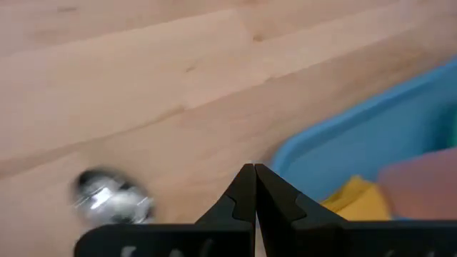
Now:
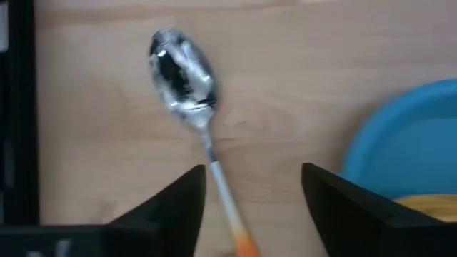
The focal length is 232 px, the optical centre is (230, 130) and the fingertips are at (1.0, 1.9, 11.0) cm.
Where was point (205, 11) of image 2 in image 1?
[112, 135]
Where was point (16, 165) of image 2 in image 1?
out of view
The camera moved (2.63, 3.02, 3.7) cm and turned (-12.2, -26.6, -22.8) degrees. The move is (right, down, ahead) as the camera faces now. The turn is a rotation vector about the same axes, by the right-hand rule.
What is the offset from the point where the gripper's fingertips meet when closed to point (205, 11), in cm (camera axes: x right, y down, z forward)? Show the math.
Same point in image 1: (112, 135)
Lens distortion: small
Corrected for the turn = (112, 135) rotated by (12.2, 26.6, 22.8) degrees = (241, 65)
Parallax in y = 65 - 11 = 54 px
Pixels from centre = 65 - 130 = -65 px
Depth = (focal length * move down - pixels from centre * move ahead) / parallax = (232 * 3.02 - (-65) * 3.7) / 54 = (700.64 - (-240.5)) / 54 = 941.14 / 54 = 17.4 cm
Right of the camera = (x - centre x) * depth / focal length = (205 - 230) * 17.4 / 232 = -1.9 cm
Down from the camera = (y - centre y) * depth / focal length = (11 - 130) * 17.4 / 232 = -8.9 cm
Offset = (right, down, depth) - fingertips = (-1.9, -8.9, 17.4) - (1.0, 1.9, 11.0) = (-2.9, -10.8, 6.4) cm
Between the fingers? no
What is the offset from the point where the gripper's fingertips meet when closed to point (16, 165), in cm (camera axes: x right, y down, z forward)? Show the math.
Same point in image 1: out of view, so can't triangulate
Depth by eye ≈ 17.7 cm
Right of the camera ≈ -16.5 cm
Down from the camera ≈ 2.7 cm
Offset = (right, down, depth) - fingertips = (-16.5, 2.7, 17.7) - (1.0, 1.9, 11.0) = (-17.5, 0.8, 6.7) cm
Between the fingers? no
